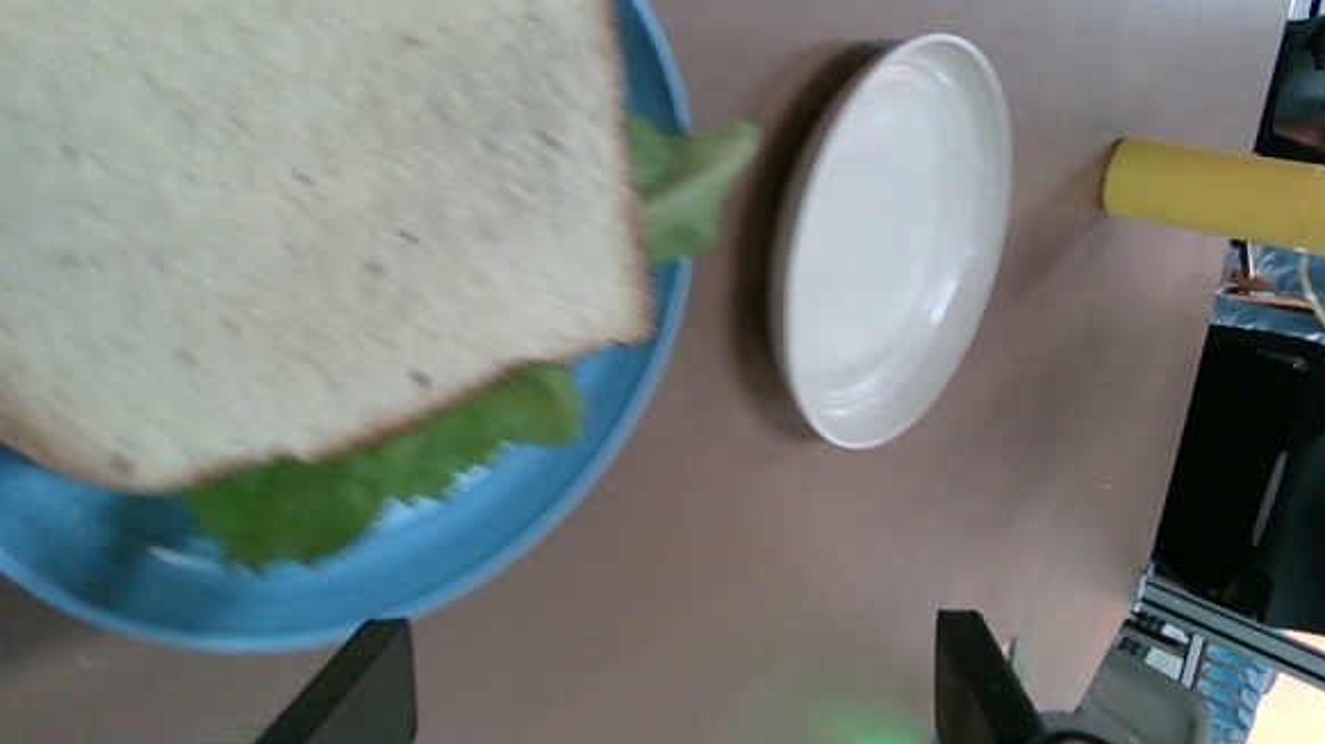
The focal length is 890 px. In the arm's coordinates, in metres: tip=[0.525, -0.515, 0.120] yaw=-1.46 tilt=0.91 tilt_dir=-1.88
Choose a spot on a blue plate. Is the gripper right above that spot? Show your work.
Blue plate: at (124, 563)
Spot straight below the gripper: (423, 468)
Error right in the picture ≈ -0.059 m
Error up in the picture ≈ -0.007 m
Picture right, in the arm's axes = (cos(yaw), sin(yaw)) = (cos(-1.46), sin(-1.46)) = (0.111, -0.994)
Picture up, in the arm's axes = (-sin(yaw), cos(yaw)) = (0.994, 0.111)
Move = error right * picture right + error up * picture up = -0.059 * (0.111, -0.994) + (-0.007) * (0.994, 0.111) = (-0.014, 0.058) m
Target = tip + move = (0.525, -0.515) + (-0.014, 0.058) = (0.511, -0.457) m
Length of the move = sqrt((-0.014)^2 + 0.058^2) = 0.060 m
Lined up (within 0.02 m)? 0.060 >= 0.02, so no
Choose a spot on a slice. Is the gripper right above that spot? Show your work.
Slice: at (315, 189)
Spot straight below the gripper: (423, 468)
Error right in the picture ≈ -0.018 m
Error up in the picture ≈ 0.077 m
Picture right, in the arm's axes = (cos(yaw), sin(yaw)) = (cos(-1.46), sin(-1.46)) = (0.111, -0.994)
Picture up, in the arm's axes = (-sin(yaw), cos(yaw)) = (0.994, 0.111)
Move = error right * picture right + error up * picture up = -0.018 * (0.111, -0.994) + 0.077 * (0.994, 0.111) = (0.075, 0.026) m
Target = tip + move = (0.525, -0.515) + (0.075, 0.026) = (0.600, -0.489) m
Length of the move = sqrt(0.075^2 + 0.026^2) = 0.079 m
Lined up (within 0.02 m)? 0.079 >= 0.02, so no
